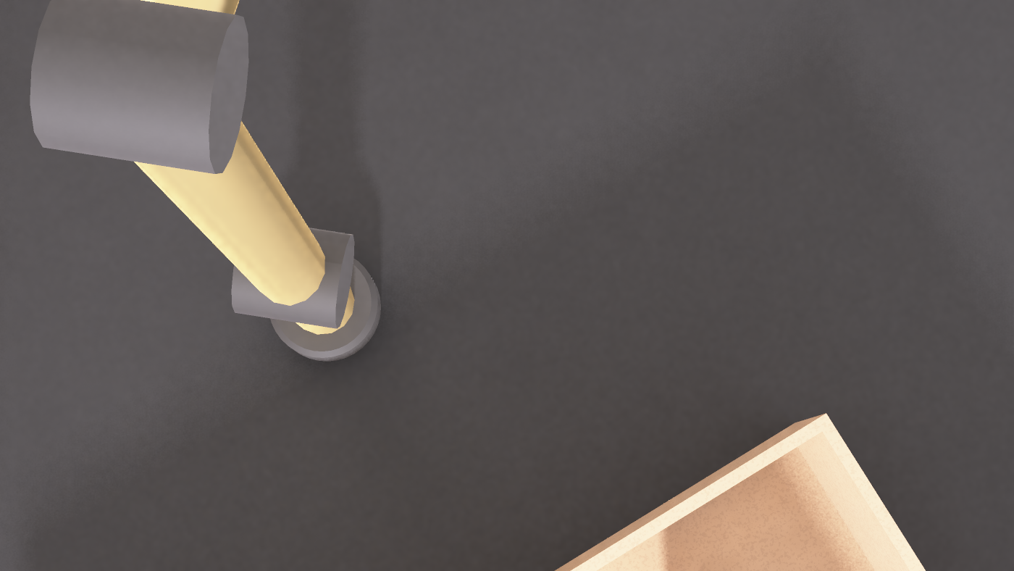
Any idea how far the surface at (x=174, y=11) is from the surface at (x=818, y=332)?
My estimate is 69.0 cm.

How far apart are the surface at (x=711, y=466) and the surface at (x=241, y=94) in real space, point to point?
~62.6 cm

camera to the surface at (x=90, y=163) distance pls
118.7 cm, roughly.

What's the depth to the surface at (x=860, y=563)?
114.3 cm from the camera.

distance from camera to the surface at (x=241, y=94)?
Looks like 61.0 cm.

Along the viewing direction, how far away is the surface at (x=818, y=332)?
116.7 cm, roughly.

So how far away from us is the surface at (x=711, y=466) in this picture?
115.5 cm from the camera.

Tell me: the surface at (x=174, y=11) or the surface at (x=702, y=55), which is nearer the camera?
The surface at (x=174, y=11) is closest.

